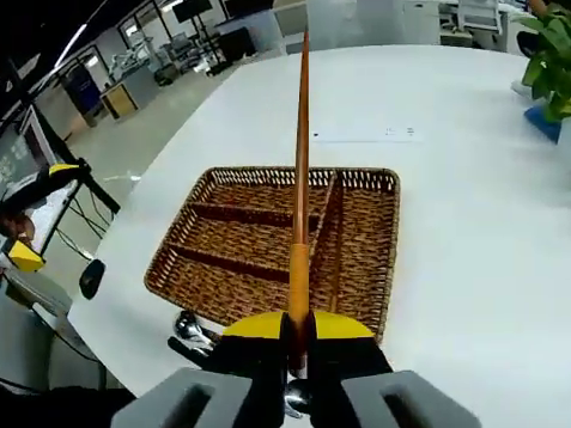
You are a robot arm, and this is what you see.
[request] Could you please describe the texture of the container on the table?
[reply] It has a woven, wicker-like texture.
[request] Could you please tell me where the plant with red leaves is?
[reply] Its leaves are green; it's at the upper right.
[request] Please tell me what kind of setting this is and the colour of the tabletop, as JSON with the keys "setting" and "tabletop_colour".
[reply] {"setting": "office", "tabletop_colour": "white"}
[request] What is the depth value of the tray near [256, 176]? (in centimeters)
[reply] 44.2
